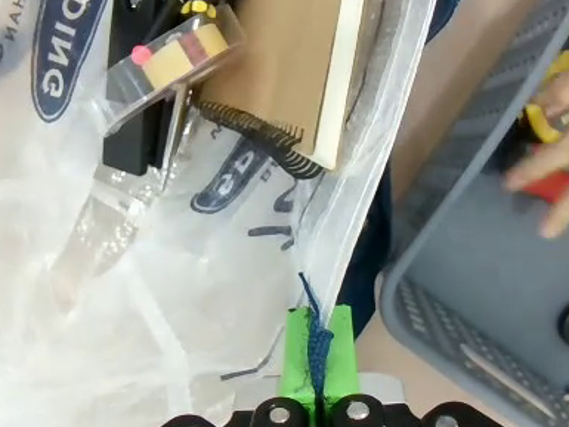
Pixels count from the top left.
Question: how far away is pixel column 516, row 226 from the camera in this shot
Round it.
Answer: I'd say 33 cm.

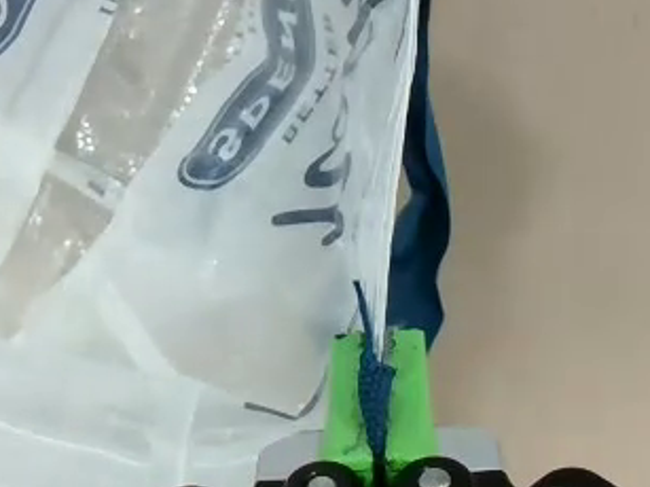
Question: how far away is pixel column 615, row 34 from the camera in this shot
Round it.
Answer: I'd say 33 cm.

